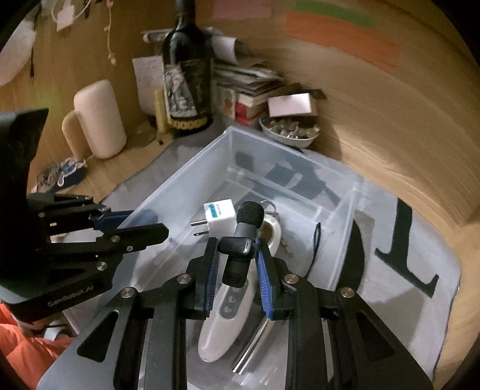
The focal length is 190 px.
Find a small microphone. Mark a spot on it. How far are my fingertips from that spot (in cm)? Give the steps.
Where the fingertips would meet: pixel (237, 249), depth: about 12.9 cm
Small microphone: pixel (240, 249), depth: about 10.7 cm
Ahead = object depth - fingertip depth = 10.7 - 12.9 = -2.2 cm
Right of the fingertips: about 0.2 cm
Down from the fingertips: about -0.6 cm
Total distance = sqrt(ahead^2 + right^2 + down^2) = sqrt((-2.2)^2 + 0.2^2 + (-0.6)^2) = 2.3 cm
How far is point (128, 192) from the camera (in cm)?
24.2
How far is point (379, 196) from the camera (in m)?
0.25
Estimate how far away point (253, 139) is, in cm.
20.6
